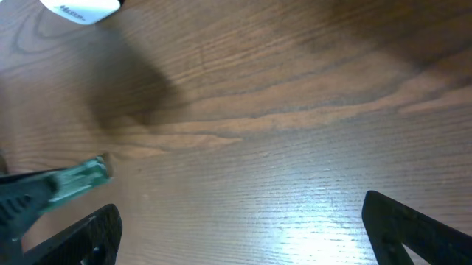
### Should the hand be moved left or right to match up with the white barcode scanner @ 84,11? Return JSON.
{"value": "left"}

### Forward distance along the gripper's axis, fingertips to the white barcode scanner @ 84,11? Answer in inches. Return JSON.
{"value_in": 10.9}

